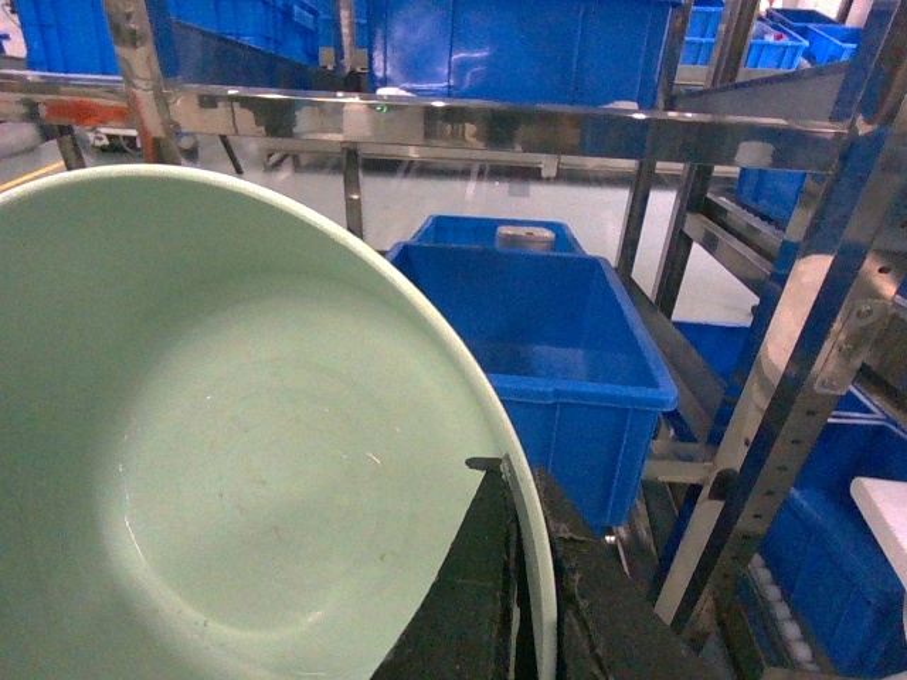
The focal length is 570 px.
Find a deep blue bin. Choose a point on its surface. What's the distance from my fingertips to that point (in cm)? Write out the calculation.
Where the fingertips would meet: at (515, 480), depth ≈ 10.1 cm
Deep blue bin: at (590, 53), depth ≈ 81.4 cm
Forward = object depth - fingertip depth = 81.4 - 10.1 = 71.3 cm
Right of the fingertips ≈ 17.1 cm
Down from the fingertips ≈ -45.6 cm
Straight-line distance = √(forward² + right² + down²) = √(71.3² + 17.1² + (-45.6)²) = 86.3 cm
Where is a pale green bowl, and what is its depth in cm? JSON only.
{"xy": [244, 417], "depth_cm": 12.1}
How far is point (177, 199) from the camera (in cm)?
7.7
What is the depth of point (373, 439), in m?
0.115
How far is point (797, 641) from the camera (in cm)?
87.8
